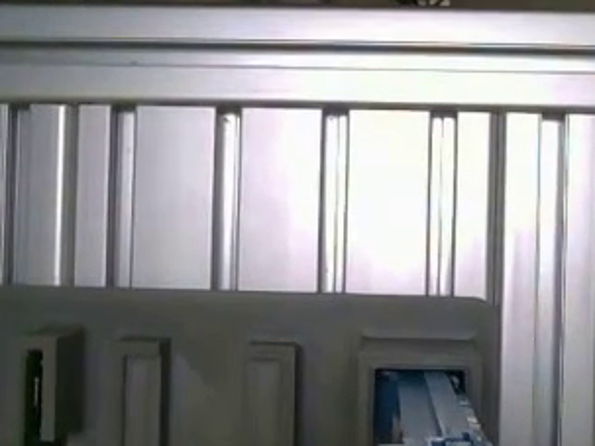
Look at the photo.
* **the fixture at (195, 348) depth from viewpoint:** 27.7 cm
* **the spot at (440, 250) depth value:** 27.5 cm
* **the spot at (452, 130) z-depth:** 27.7 cm
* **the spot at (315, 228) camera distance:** 28.1 cm
